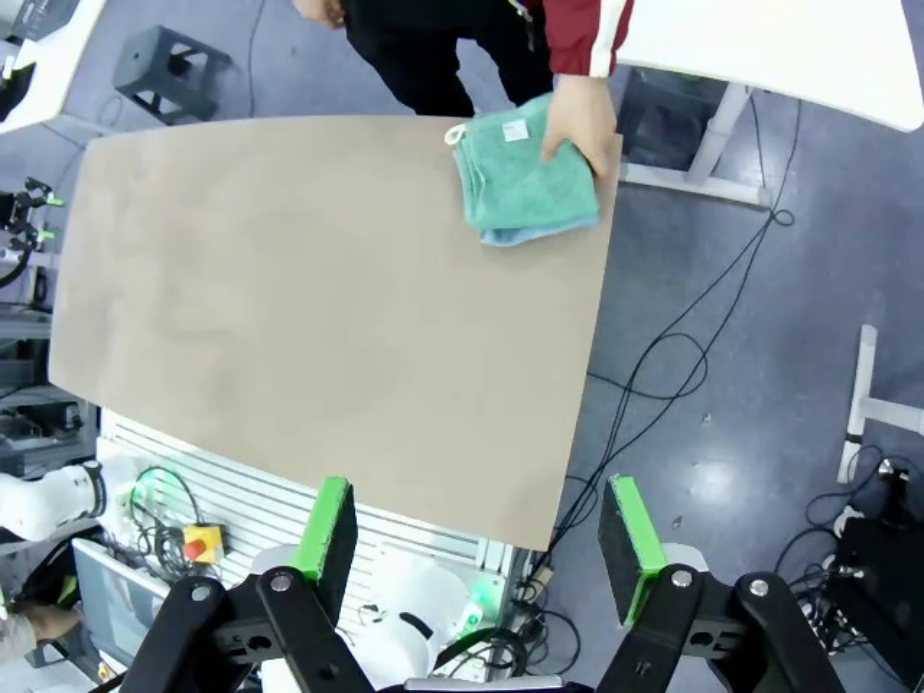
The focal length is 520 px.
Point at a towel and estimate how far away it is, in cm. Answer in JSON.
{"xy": [524, 198], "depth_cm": 66.4}
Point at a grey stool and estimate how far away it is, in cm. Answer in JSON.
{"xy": [155, 64], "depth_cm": 152.6}
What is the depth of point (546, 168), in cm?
65.2
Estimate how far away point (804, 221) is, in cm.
135.5
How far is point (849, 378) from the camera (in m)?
1.326
